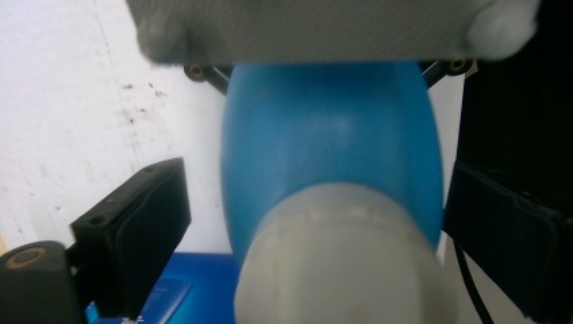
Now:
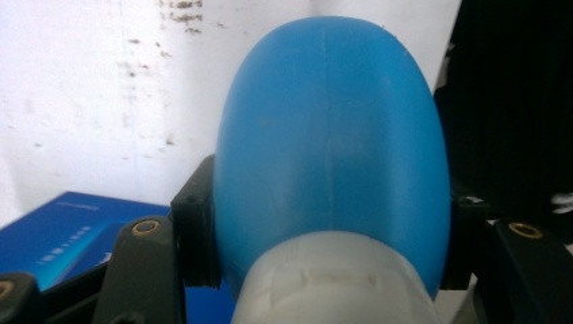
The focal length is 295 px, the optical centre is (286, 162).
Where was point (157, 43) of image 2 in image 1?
[150, 84]
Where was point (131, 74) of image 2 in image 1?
[131, 121]
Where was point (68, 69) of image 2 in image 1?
[72, 127]
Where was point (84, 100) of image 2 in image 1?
[91, 155]
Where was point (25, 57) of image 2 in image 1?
[33, 123]
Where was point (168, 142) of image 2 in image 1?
hidden
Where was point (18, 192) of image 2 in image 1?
hidden
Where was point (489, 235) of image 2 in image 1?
on the gripper
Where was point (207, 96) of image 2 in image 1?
[209, 129]
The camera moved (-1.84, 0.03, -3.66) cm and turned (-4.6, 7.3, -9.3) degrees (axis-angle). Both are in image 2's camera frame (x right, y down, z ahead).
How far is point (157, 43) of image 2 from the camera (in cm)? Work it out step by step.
Same point in image 1: (150, 84)
Lens distortion: small
Corrected for the turn = (150, 84) rotated by (4.6, -7.3, 9.3) degrees = (115, 25)
Shift in x = 115 - 157 = -42 px
Pixels from centre = 115 - 286 = -171 px
Depth = (focal length * move right - pixels from centre * move ahead) / shift = (295 * (-1.84) - (-171) * (-3.66)) / (-42) = (-542.8 - 625.86) / (-42) = -1168.66 / (-42) = 27.8 cm
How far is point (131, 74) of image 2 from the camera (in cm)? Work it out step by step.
Same point in image 1: (131, 121)
Lens distortion: small
Corrected for the turn = (131, 121) rotated by (4.6, -7.3, 9.3) degrees = (88, 62)
Shift in x = 88 - 131 = -43 px
Pixels from centre = 88 - 286 = -198 px
Depth = (focal length * move right - pixels from centre * move ahead) / shift = (295 * (-1.84) - (-198) * (-3.66)) / (-43) = (-542.8 - 724.68) / (-43) = -1267.48 / (-43) = 29.5 cm
